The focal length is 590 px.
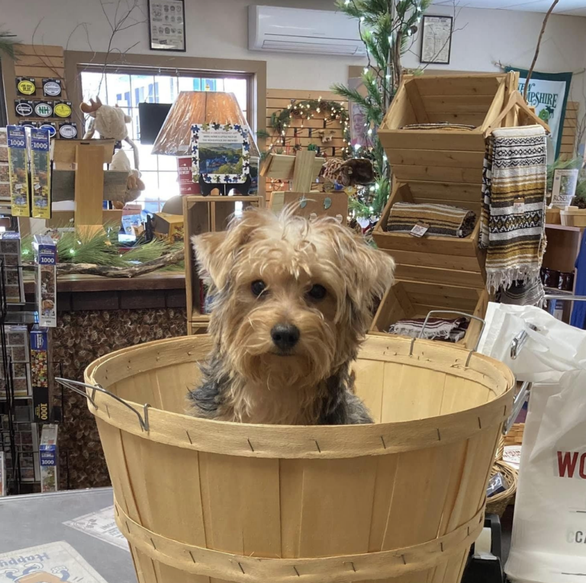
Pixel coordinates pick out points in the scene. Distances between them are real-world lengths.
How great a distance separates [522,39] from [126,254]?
22.9 ft

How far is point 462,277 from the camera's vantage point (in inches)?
121

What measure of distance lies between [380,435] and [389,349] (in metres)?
0.75

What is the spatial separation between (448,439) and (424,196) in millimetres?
2618

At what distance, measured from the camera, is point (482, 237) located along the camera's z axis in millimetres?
2879

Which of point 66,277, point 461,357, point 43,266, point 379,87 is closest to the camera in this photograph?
point 461,357

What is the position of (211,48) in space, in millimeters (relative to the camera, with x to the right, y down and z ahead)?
(-933, -2782, 6785)

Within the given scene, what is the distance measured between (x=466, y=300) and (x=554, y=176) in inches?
112

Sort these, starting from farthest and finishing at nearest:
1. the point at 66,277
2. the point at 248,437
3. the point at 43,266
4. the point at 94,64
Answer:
the point at 94,64, the point at 66,277, the point at 43,266, the point at 248,437

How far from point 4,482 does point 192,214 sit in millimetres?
1358

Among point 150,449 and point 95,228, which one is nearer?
point 150,449

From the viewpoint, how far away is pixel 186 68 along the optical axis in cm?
673

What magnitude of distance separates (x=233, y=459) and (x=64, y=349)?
7.18ft

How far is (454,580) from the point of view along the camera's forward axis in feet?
3.33

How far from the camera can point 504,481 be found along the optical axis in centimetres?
145

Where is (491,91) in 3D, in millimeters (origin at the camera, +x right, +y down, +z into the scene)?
(1005, -1012, 3006)

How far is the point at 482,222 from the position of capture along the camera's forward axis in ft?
9.35

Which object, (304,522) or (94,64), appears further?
(94,64)

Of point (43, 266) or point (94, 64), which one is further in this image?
point (94, 64)

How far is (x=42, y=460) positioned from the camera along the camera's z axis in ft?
7.93

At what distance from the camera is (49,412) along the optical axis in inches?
95.2

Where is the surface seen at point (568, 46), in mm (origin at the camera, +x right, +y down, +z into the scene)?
(3756, -3339, 8086)

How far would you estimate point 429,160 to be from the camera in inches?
117
